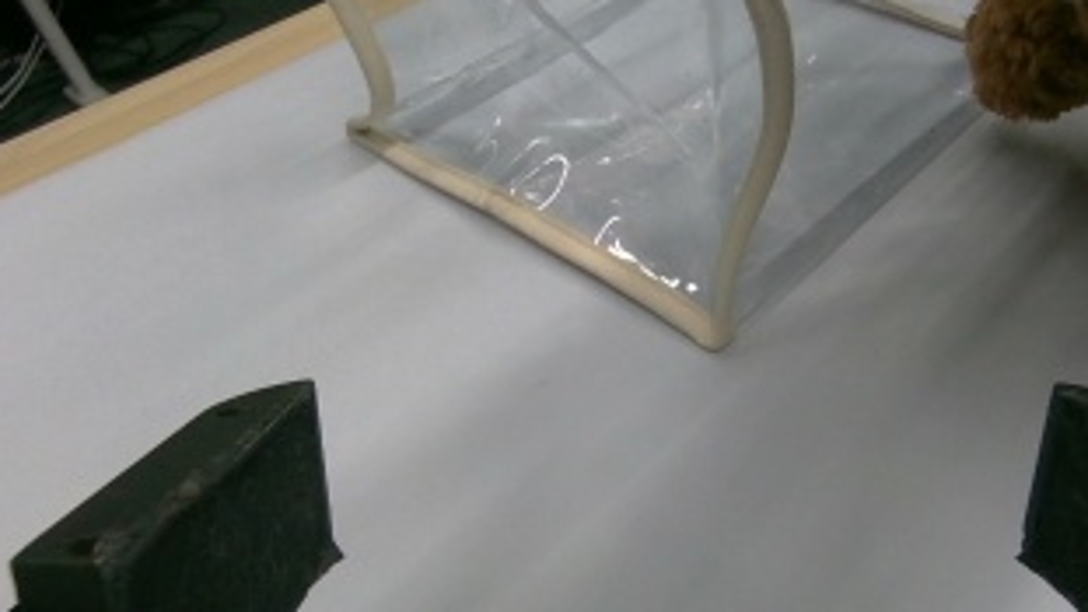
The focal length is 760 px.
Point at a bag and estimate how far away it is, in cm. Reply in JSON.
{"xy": [683, 113], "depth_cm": 34.2}
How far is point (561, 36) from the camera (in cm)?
38.0
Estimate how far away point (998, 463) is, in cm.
22.0
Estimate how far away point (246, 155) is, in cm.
34.0
